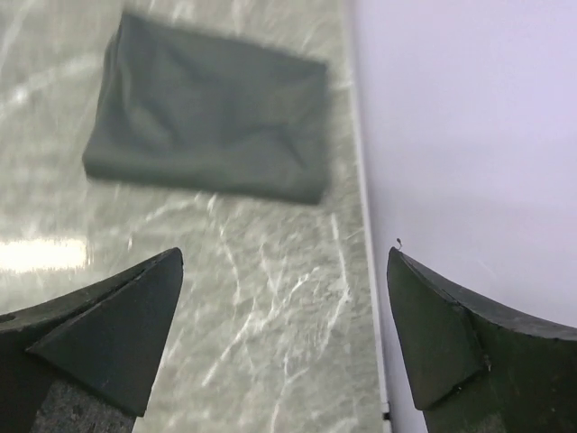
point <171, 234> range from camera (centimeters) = 36.5
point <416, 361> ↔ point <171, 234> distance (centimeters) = 30.4
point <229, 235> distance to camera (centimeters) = 38.2
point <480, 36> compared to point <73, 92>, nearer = point <480, 36>
